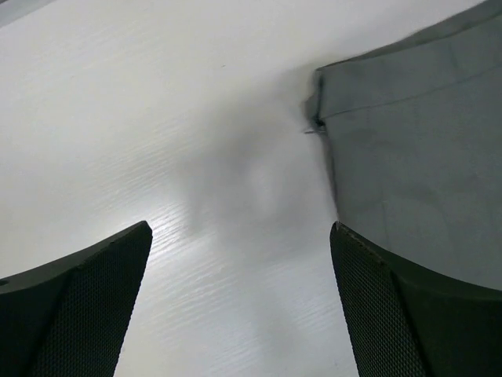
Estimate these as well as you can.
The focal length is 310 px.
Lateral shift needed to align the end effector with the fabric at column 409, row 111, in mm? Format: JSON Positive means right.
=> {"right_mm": 145}
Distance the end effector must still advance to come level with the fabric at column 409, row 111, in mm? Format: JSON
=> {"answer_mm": 147}
